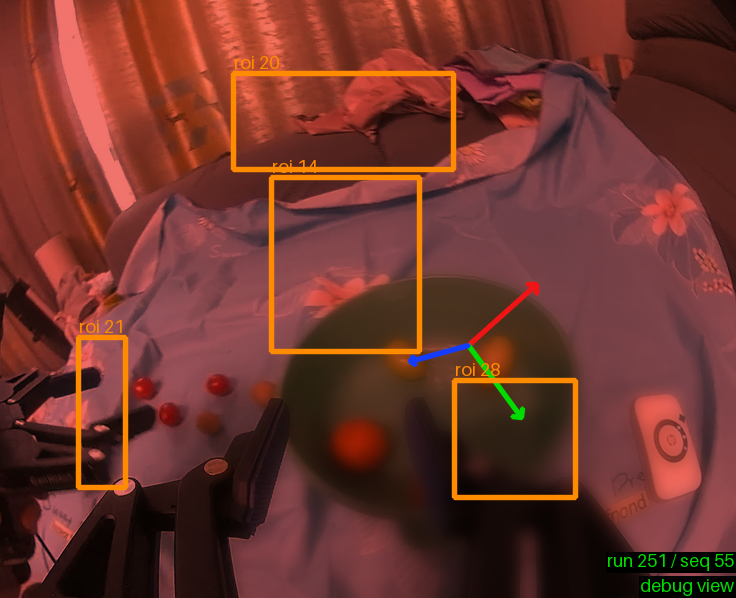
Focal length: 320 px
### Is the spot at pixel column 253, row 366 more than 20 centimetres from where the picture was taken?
yes

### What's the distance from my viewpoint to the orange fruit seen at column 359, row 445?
20.9 centimetres or so.

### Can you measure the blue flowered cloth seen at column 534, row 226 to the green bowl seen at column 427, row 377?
Close to 34.9 centimetres.

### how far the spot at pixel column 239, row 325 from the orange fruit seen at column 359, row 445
Roughly 26.9 centimetres in a straight line.

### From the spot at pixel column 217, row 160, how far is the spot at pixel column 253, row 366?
roughly 58.7 centimetres

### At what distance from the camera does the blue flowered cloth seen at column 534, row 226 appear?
About 47.2 centimetres from the camera.

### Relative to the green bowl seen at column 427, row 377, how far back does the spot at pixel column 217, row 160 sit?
40.0 centimetres.

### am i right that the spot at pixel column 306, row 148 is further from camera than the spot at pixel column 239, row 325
yes

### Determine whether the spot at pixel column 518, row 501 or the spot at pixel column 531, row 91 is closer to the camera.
The spot at pixel column 518, row 501.

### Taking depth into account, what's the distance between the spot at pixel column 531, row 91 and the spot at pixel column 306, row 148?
Somewhere around 48.8 centimetres.

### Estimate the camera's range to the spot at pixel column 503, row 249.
Close to 43.1 centimetres.

